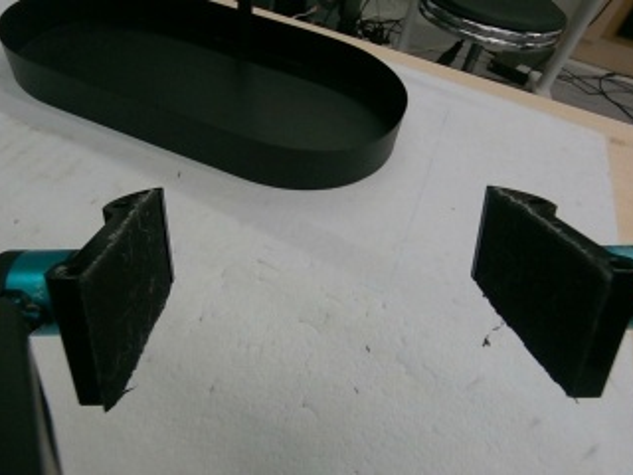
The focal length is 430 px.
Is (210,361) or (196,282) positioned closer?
(210,361)

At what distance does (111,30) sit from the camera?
1.158ft

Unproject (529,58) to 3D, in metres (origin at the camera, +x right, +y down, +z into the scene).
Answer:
(0.919, -0.778, 1.919)

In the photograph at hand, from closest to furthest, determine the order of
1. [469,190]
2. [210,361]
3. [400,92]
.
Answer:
[210,361] < [469,190] < [400,92]

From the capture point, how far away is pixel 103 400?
0.236ft

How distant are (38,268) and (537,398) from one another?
0.652 ft

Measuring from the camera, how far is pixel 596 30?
207.6 centimetres

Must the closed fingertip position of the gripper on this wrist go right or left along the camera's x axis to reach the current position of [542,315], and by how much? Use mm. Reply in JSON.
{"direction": "right", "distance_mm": 44}

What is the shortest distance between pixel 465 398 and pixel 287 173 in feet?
0.48

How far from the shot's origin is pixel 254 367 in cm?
18.0

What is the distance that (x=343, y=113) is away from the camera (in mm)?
322

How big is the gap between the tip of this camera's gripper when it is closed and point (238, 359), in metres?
0.09

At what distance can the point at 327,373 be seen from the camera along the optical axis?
0.18 m

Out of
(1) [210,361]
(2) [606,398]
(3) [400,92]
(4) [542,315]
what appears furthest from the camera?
(3) [400,92]

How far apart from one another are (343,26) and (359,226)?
1636 mm

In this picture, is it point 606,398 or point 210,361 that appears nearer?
point 210,361

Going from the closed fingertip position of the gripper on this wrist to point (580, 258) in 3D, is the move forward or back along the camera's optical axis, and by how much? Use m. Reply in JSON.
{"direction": "back", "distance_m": 0.033}

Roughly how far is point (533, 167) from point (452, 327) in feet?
0.55

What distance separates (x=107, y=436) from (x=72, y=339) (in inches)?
4.17

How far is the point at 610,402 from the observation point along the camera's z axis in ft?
0.65

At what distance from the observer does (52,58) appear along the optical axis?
31.1 cm

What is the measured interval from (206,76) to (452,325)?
255 millimetres

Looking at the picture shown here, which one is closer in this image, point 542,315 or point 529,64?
point 542,315

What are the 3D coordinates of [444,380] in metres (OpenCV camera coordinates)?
(0.055, 0.062, 0.191)

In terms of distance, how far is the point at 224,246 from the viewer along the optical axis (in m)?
0.22

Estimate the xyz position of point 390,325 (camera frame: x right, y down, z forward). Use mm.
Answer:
(35, 42, 206)

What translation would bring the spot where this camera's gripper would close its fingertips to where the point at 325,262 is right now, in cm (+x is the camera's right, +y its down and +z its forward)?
(0.3, 0.6, 11.2)
